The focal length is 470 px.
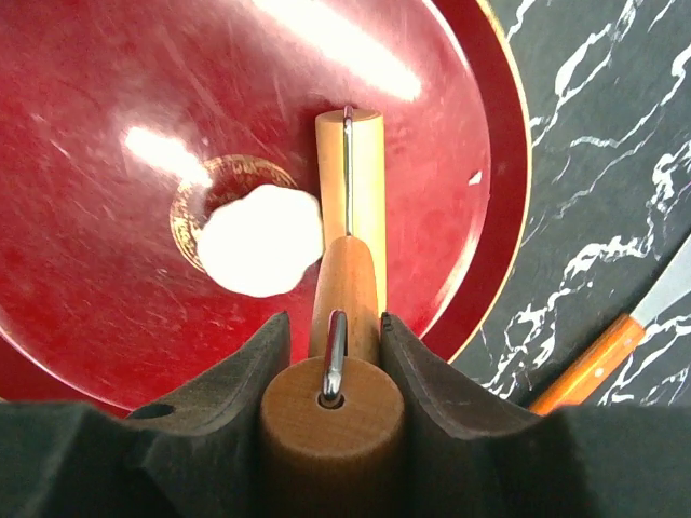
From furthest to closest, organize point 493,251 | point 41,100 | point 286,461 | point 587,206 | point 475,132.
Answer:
1. point 587,206
2. point 493,251
3. point 475,132
4. point 41,100
5. point 286,461

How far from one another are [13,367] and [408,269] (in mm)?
222

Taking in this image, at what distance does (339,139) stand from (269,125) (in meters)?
0.044

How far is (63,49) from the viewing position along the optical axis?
0.194 metres

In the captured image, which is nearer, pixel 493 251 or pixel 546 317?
pixel 493 251

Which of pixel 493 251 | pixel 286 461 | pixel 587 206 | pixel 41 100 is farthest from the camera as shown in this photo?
pixel 587 206

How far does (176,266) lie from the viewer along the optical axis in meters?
0.248

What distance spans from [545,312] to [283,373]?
27.4 centimetres

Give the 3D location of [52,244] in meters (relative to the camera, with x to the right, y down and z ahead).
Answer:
(-0.145, -0.007, 0.228)

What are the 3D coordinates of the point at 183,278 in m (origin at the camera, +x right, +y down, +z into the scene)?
(-0.088, 0.011, 0.252)

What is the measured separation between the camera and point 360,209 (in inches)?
8.35

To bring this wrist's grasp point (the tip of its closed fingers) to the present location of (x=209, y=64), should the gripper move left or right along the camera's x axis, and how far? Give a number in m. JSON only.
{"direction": "left", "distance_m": 0.052}

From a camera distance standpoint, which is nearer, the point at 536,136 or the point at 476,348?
the point at 536,136

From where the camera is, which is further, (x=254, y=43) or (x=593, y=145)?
(x=593, y=145)

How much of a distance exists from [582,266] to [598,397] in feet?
0.453

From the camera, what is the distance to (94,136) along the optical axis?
0.212 m

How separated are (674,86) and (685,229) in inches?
4.09

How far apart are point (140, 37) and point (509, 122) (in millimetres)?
177

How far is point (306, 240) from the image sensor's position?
23.3 centimetres

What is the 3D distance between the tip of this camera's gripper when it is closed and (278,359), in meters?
0.031

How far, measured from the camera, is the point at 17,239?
22.3cm

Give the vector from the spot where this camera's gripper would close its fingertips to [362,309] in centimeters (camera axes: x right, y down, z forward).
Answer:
(1.5, -0.3, 0.2)

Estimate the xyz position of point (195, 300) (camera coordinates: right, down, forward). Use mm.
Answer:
(-83, 23, 260)

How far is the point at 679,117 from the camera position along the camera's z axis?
28.0 cm

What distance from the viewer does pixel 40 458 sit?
3.2 centimetres

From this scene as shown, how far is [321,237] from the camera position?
9.34 inches

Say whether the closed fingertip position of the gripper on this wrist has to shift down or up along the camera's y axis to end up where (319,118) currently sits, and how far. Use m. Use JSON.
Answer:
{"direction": "up", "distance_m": 0.082}
